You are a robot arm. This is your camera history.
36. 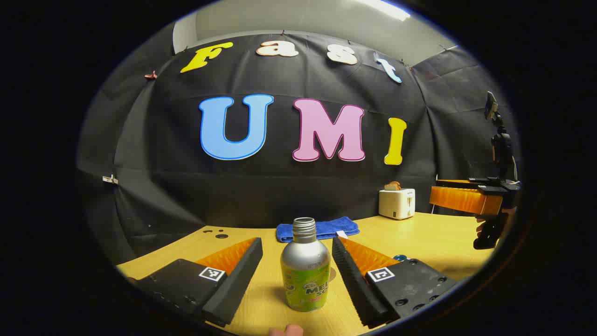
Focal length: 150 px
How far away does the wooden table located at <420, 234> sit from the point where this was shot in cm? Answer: Roughly 39.3 centimetres from the viewpoint.
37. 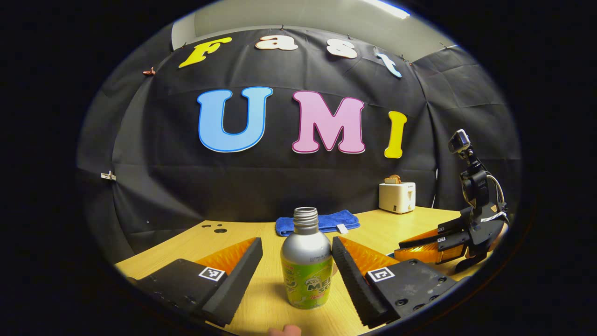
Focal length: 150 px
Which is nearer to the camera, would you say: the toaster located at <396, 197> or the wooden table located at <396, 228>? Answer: The nearer one is the wooden table.
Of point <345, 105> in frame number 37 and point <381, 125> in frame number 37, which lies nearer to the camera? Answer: Point <345, 105> in frame number 37 is nearer the lens.
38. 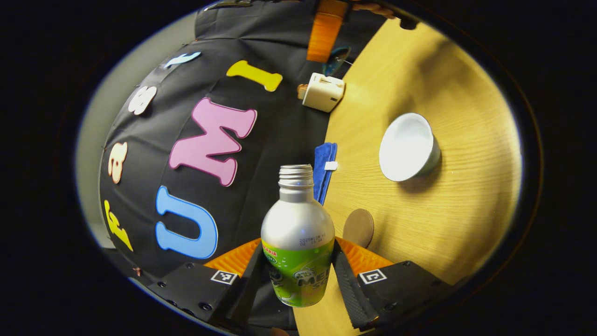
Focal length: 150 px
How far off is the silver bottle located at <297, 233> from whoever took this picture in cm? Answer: That's 9.2 centimetres.
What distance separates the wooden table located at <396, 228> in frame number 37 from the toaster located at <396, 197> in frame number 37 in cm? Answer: Estimated: 27.3 centimetres.
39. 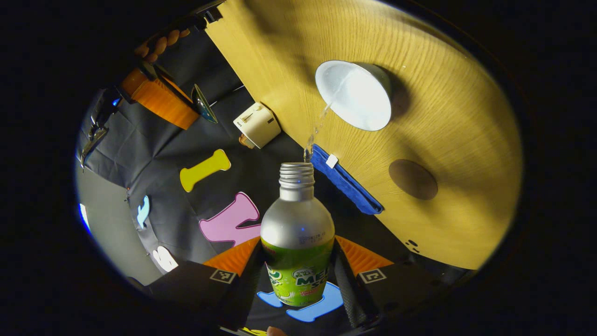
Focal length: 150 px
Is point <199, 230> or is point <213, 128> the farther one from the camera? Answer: Looks like point <213, 128>.
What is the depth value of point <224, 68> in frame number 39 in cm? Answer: Maybe 84.9 centimetres.
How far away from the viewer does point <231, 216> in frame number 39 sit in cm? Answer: Maybe 58.7 centimetres.
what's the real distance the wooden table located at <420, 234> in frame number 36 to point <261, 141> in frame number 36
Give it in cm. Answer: Roughly 75.5 centimetres.
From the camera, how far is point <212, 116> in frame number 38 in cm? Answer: Depth: 53.2 centimetres.
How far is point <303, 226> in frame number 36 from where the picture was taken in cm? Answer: That's 14.1 centimetres.
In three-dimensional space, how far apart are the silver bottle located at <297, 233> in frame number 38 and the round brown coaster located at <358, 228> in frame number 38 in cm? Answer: I'd say 20.7 centimetres.
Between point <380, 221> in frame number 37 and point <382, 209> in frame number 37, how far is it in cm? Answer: roughly 21.4 centimetres
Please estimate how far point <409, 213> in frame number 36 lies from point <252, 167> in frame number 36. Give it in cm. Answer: About 82.6 centimetres.
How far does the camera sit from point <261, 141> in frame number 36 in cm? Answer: It's 56.0 centimetres away.
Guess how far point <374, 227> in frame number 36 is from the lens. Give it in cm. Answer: The depth is 57.5 centimetres.
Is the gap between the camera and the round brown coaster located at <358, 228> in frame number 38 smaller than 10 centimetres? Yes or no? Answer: no
